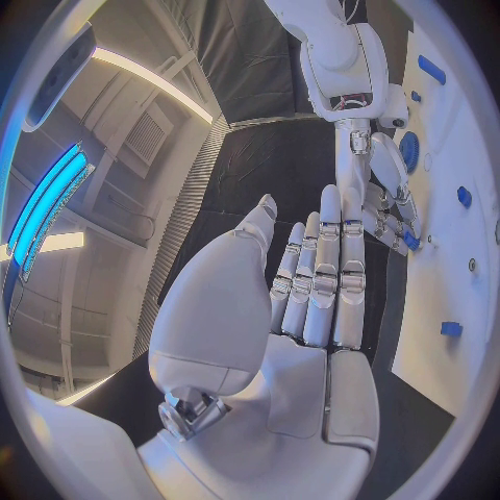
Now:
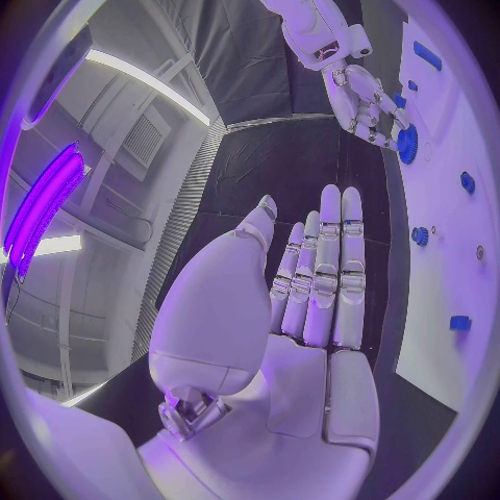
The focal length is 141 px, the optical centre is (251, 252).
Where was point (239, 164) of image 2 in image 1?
[241, 162]
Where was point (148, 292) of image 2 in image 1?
[150, 288]
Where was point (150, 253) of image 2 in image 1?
[152, 250]
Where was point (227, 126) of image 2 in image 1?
[230, 124]
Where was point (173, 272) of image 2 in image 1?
[175, 270]
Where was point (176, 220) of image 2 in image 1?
[179, 217]
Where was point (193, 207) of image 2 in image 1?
[195, 205]
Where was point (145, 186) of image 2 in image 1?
[147, 184]
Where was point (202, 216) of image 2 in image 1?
[204, 214]
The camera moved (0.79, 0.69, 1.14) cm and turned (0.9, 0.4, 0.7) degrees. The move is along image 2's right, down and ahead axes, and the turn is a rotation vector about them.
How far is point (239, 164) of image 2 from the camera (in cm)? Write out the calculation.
In image 1: (241, 162)
Lens distortion: too large to triangulate
Depth ~ 101.6 cm
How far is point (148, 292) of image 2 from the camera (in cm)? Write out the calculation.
In image 1: (150, 288)
Lens distortion: too large to triangulate
Depth ~ 118.6 cm
